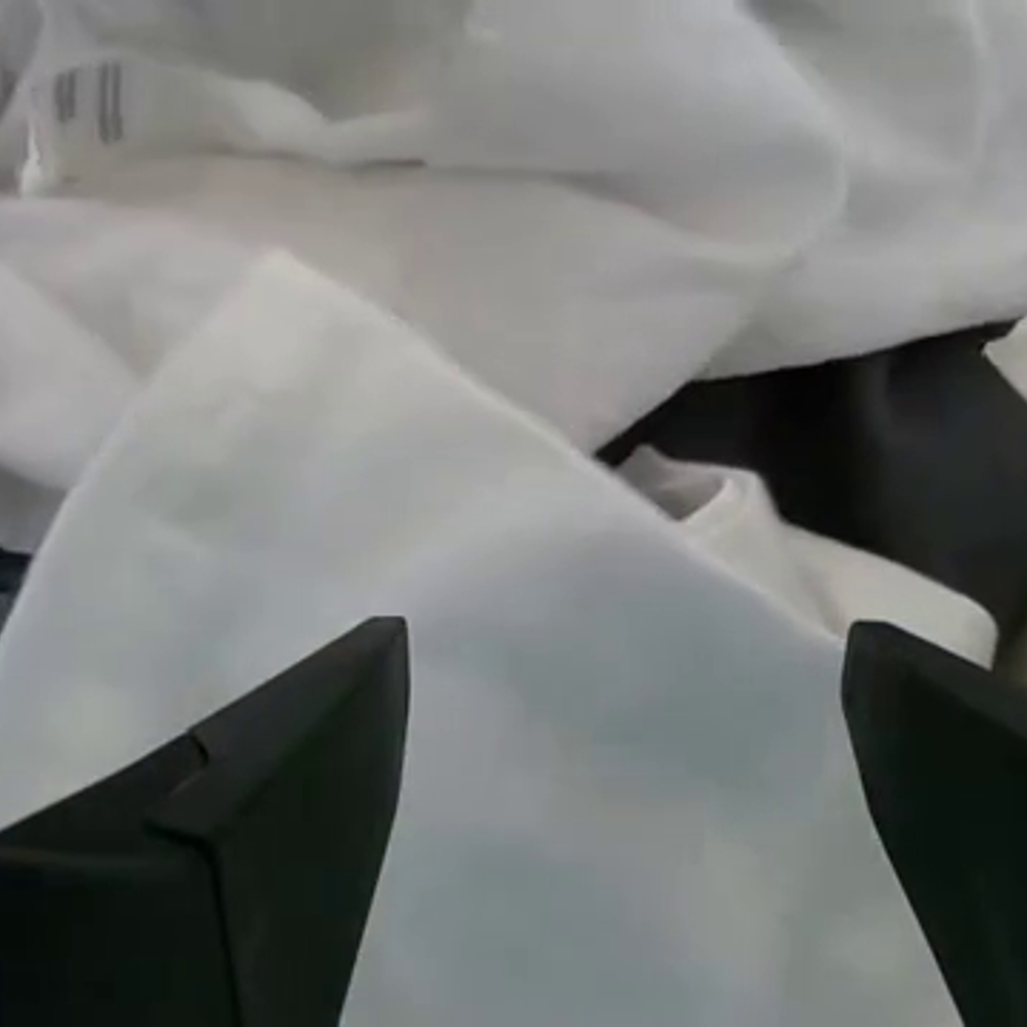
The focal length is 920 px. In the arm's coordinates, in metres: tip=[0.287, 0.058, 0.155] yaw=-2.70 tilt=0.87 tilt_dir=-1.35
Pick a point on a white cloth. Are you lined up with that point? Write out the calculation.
White cloth: pixel (580, 717)
Spot straight below the gripper: (594, 708)
Offset right in the image ≈ -0.002 m
Offset up in the image ≈ -0.001 m
Image right, in the arm's axes = (cos(yaw), sin(yaw)) = (cos(-2.70), sin(-2.70)) = (-0.904, -0.427)
Image up, in the arm's axes = (-sin(yaw), cos(yaw)) = (0.427, -0.904)
Move = offset right × image right + offset up × image up = -0.002 × (-0.904, -0.427) + (-0.001) × (0.427, -0.904) = (0.001, 0.002) m
Target = tip + move = (0.287, 0.058) + (0.001, 0.002) = (0.288, 0.060) m
Length of the move = √(0.001² + 0.002²) = 0.002 m
Lined up (within 0.02 m)? 0.002 < 0.02, so yes
